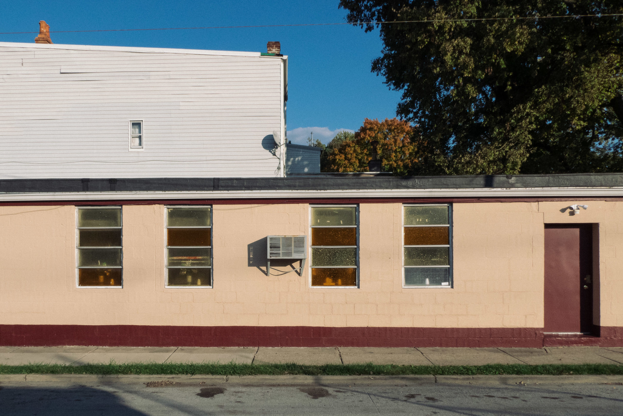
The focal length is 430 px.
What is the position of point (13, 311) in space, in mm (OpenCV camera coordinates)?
(-6133, 2122, 8930)

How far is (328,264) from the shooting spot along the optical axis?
899 cm

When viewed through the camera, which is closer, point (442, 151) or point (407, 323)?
point (407, 323)

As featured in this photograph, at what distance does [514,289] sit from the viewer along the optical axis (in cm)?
877

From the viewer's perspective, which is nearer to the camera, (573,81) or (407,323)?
(407,323)

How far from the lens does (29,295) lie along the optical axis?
353 inches

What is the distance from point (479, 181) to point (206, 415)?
6.53 meters

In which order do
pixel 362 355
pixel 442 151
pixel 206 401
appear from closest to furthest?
pixel 206 401, pixel 362 355, pixel 442 151

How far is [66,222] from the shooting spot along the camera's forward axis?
902 cm

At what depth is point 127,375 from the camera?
705 cm

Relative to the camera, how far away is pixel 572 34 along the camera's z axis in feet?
49.8

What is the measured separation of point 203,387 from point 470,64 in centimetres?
1193

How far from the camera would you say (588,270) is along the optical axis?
892 cm

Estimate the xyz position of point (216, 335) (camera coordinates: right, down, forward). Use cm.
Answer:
(-194, 260, 882)

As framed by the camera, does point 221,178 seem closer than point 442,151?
Yes

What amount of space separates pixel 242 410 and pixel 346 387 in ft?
5.73

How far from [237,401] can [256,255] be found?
328cm

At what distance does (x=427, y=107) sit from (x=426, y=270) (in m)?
9.18

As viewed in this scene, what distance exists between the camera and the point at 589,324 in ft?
29.2

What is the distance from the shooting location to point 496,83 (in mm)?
15414

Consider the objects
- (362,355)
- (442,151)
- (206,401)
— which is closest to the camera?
(206,401)

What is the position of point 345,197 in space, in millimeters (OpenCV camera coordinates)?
(702, -218, 8828)

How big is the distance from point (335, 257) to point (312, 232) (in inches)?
27.3
